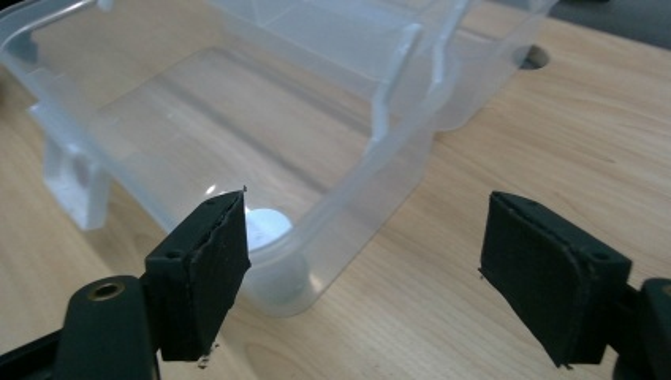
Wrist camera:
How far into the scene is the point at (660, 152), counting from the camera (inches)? 11.0 inches
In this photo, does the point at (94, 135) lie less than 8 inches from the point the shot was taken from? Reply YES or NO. NO
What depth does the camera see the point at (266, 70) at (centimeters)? 37.4 centimeters
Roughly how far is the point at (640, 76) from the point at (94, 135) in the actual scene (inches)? 21.1 inches
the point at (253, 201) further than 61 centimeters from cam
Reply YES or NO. NO
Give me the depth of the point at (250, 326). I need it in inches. 8.6 inches
